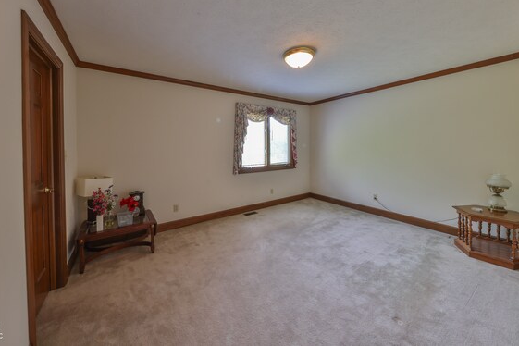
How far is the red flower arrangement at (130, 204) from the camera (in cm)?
275.6
